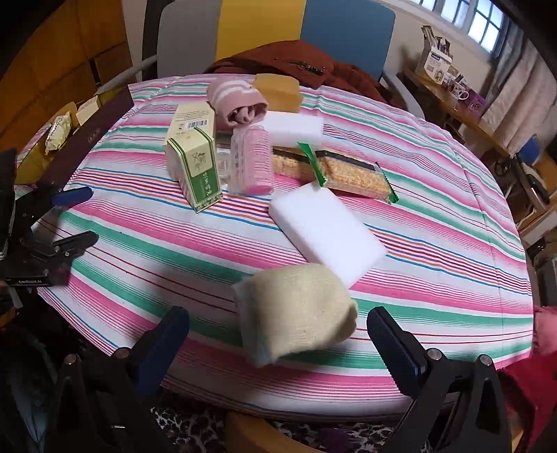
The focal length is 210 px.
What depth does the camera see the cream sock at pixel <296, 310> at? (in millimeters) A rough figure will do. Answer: About 121 millimetres.
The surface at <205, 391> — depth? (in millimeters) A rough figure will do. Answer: Around 130 millimetres.
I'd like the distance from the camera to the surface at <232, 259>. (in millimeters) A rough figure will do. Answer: About 179 millimetres.
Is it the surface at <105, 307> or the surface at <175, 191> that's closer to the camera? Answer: The surface at <105, 307>.
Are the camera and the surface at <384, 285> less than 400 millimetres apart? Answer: yep
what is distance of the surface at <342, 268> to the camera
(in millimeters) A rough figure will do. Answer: The surface at <342, 268> sits about 159 millimetres away.
